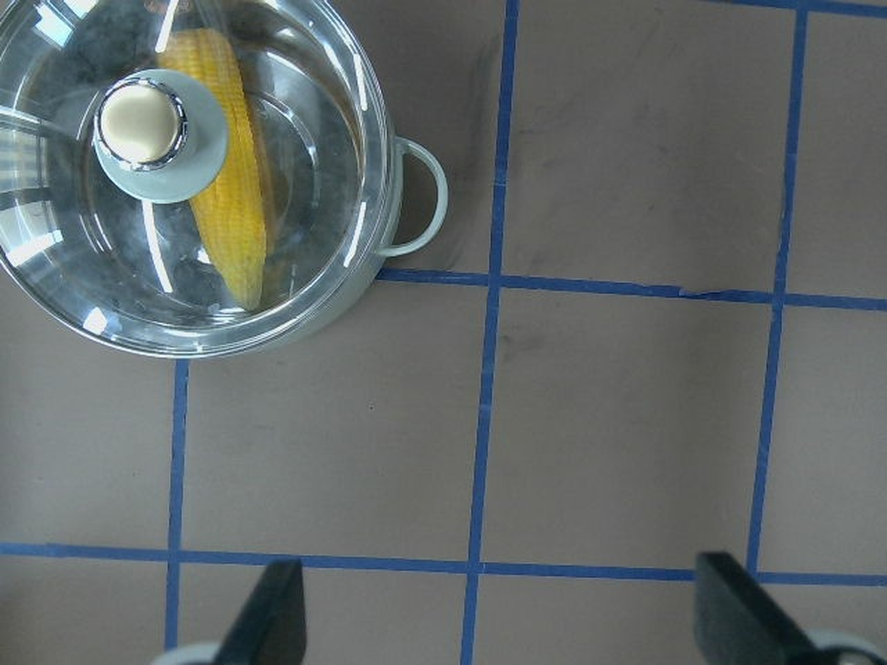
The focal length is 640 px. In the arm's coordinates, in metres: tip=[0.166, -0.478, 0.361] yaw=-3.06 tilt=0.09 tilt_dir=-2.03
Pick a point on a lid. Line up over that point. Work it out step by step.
Lid: at (140, 132)
Where the gripper would land: (444, 396)
Error right in the image ≈ -0.150 m
Error up in the image ≈ 0.155 m
Image right, in the arm's axes = (cos(yaw), sin(yaw)) = (cos(-3.06), sin(-3.06)) = (-0.997, -0.082)
Image up, in the arm's axes = (-sin(yaw), cos(yaw)) = (0.082, -0.997)
Move = error right × image right + error up × image up = -0.150 × (-0.997, -0.082) + 0.155 × (0.082, -0.997) = (0.162, -0.142) m
Target = tip + move = (0.166, -0.478) + (0.162, -0.142) = (0.328, -0.620) m
Length of the move = √(0.162² + (-0.142)²) = 0.215 m
Lined up already (within 0.02 m)? 0.215 ≥ 0.02, so no
